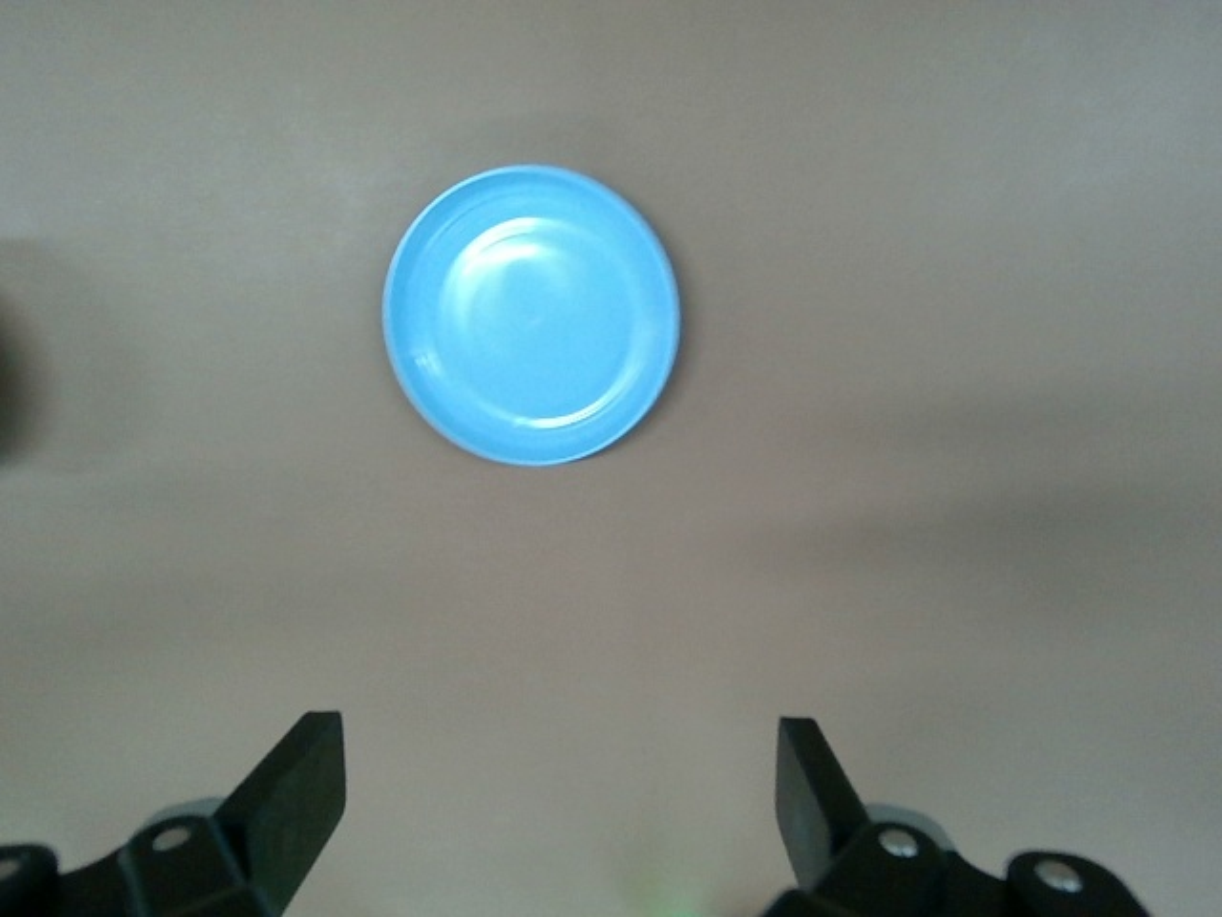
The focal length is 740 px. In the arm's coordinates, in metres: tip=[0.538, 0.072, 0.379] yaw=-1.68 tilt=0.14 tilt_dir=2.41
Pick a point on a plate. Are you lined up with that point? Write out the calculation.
Plate: pixel (531, 297)
Going straight down, the gripper lands at: (638, 422)
Gap right in the picture ~ -0.072 m
Gap up in the picture ~ 0.090 m
Picture right, in the arm's axes = (cos(yaw), sin(yaw)) = (cos(-1.68), sin(-1.68)) = (-0.109, -0.994)
Picture up, in the arm's axes = (-sin(yaw), cos(yaw)) = (0.994, -0.109)
Move = gap right * picture right + gap up * picture up = -0.072 * (-0.109, -0.994) + 0.090 * (0.994, -0.109) = (0.097, 0.062) m
Target = tip + move = (0.538, 0.072) + (0.097, 0.062) = (0.635, 0.134) m
Distance to move = sqrt(0.097**2 + 0.062**2) = 0.115 m
Lined up (within 0.02 m)? 0.115 >= 0.02, so no
